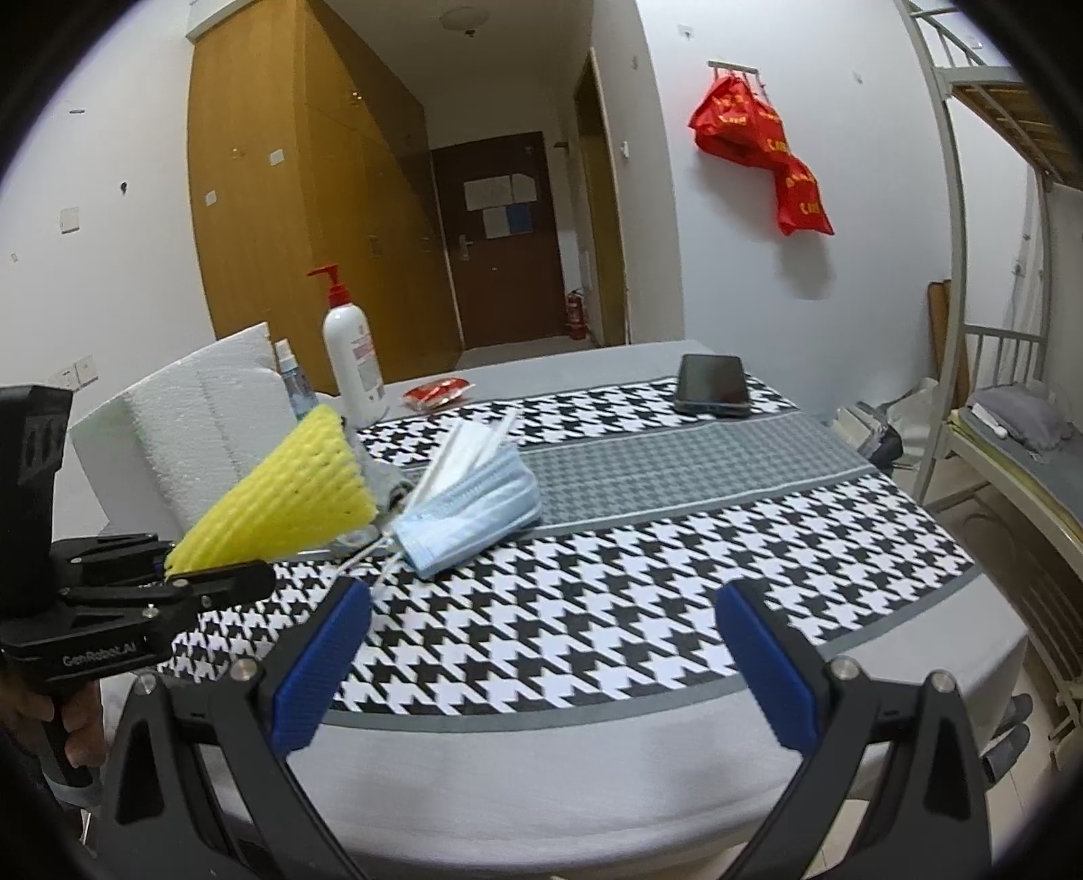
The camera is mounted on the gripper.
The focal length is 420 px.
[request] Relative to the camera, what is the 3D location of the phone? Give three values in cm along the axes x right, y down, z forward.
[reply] (17.9, -8.1, 40.6)
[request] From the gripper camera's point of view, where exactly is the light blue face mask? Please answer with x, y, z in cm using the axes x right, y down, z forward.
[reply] (-5.7, 4.1, 24.0)
